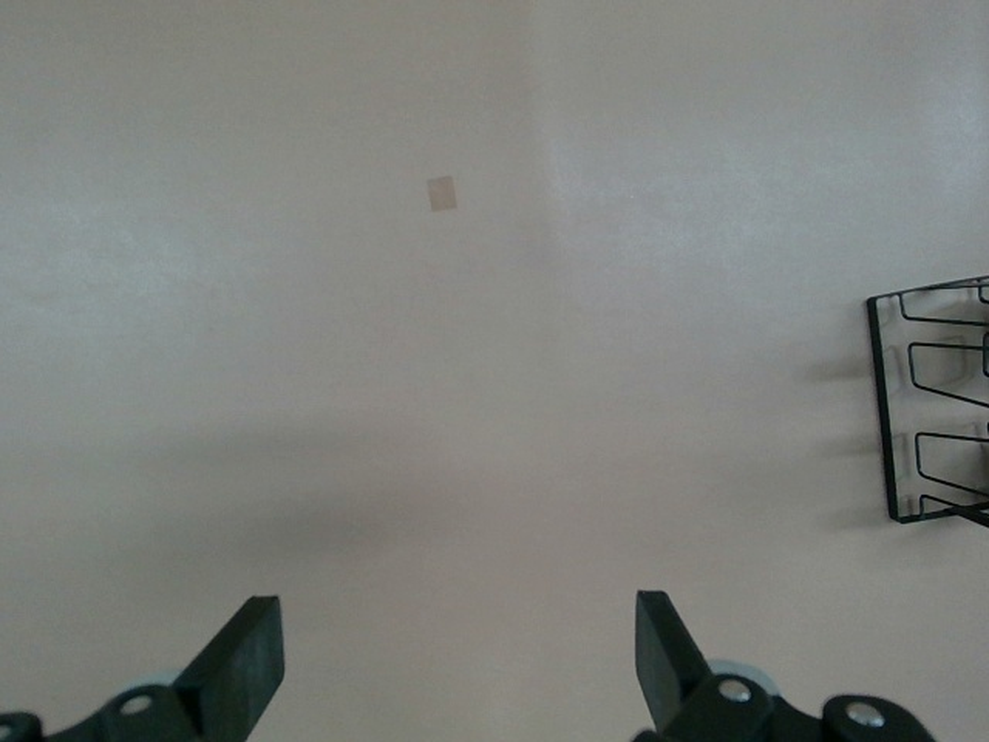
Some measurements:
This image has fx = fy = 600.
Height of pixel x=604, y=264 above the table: 0.0 inches.
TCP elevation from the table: 16.3 inches.
